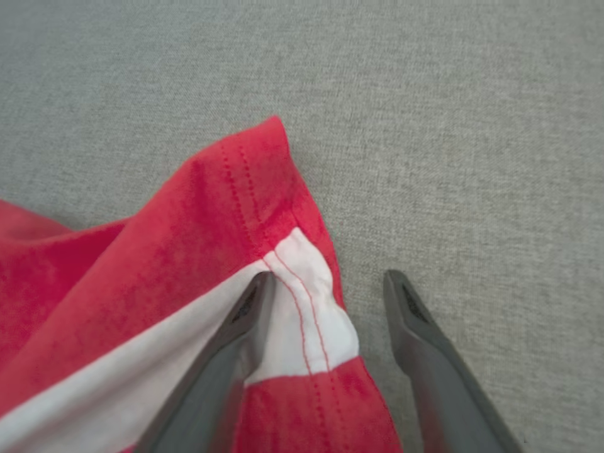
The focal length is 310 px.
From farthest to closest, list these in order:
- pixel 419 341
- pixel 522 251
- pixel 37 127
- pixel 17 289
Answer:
1. pixel 37 127
2. pixel 17 289
3. pixel 522 251
4. pixel 419 341

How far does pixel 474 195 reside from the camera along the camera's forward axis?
4.14 inches

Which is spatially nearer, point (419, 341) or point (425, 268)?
point (419, 341)

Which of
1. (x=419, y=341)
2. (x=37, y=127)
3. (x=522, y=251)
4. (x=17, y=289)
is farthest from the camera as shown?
(x=37, y=127)

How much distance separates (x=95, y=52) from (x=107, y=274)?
153mm

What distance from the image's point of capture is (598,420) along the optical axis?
70mm

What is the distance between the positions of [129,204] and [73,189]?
3.4 cm

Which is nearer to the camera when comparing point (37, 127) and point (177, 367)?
point (177, 367)

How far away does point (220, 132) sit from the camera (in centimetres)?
13.8

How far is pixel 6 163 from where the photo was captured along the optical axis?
162mm

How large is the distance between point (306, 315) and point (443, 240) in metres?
0.05

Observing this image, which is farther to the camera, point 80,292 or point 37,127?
point 37,127

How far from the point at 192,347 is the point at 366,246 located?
0.219 feet

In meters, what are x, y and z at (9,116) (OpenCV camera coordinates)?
(-0.161, -0.061, 0.181)

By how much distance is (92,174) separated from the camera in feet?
0.47

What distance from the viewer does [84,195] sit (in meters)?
0.14

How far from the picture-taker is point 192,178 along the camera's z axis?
11.1 cm

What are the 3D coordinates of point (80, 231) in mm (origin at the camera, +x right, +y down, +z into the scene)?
(-84, 2, 123)

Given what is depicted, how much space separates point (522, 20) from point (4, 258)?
9.20 inches

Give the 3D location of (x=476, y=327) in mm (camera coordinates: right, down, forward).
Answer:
(54, 31, 90)

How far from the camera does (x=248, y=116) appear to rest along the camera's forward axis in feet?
0.45

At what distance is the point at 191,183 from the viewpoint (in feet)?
0.36

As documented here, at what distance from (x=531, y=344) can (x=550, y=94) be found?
9.6cm
